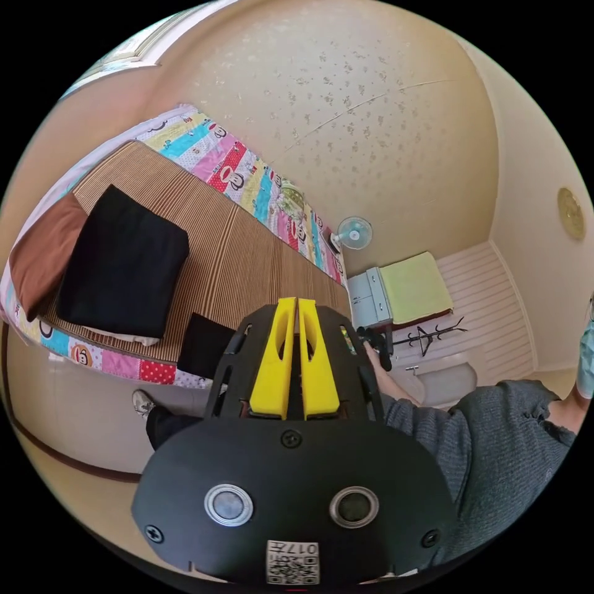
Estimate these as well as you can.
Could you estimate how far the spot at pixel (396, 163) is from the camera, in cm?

105.6

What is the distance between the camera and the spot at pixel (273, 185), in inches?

42.0

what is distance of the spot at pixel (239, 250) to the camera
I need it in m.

0.681

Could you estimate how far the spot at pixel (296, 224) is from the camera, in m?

1.191

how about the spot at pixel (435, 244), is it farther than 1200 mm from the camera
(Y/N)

Y

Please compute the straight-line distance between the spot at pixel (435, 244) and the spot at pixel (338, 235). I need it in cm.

160.2

